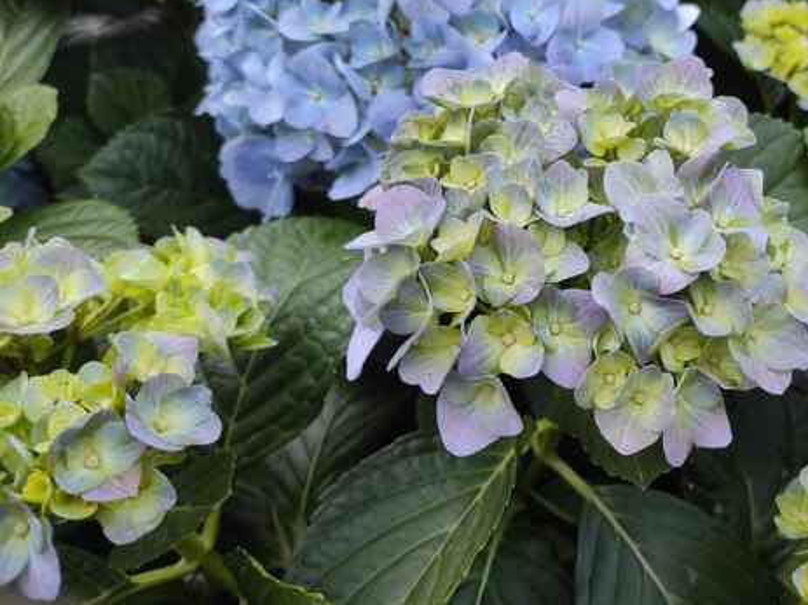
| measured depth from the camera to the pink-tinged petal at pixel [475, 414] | 46.6cm |
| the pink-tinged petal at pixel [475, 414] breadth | 2.4cm |
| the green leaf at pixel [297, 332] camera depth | 55.8cm |
